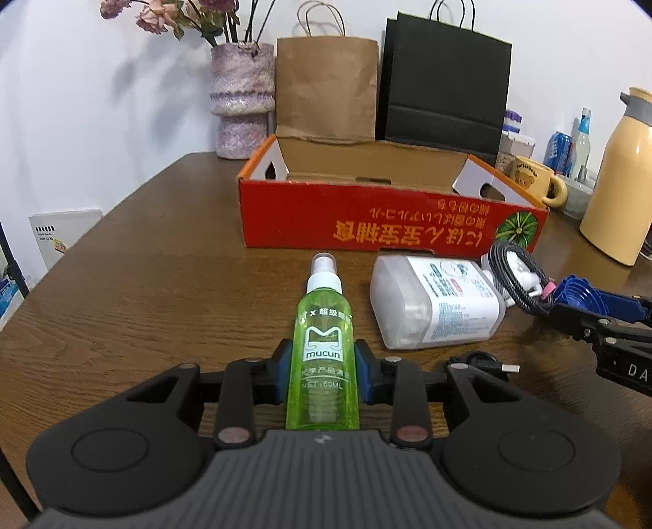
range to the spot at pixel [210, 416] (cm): 15
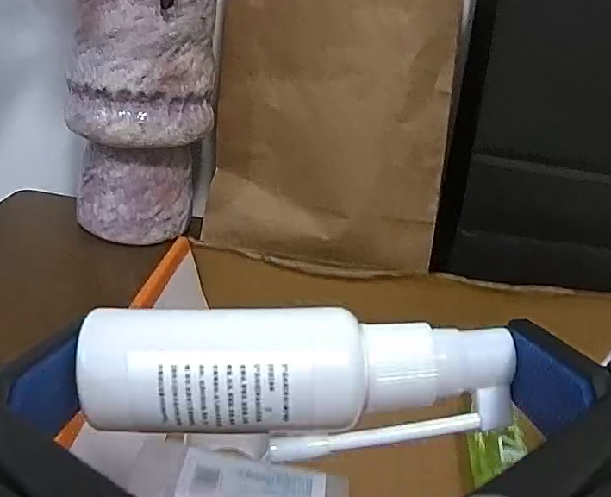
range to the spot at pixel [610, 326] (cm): 42
